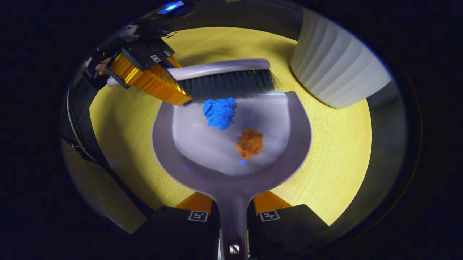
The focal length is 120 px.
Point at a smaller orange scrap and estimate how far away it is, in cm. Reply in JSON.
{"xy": [249, 143], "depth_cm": 15.4}
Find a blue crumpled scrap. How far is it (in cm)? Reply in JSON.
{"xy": [219, 112], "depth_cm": 16.3}
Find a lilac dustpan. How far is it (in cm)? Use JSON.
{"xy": [217, 180], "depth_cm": 13.2}
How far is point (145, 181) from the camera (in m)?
0.164
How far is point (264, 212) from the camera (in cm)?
6.5
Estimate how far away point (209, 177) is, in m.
0.136
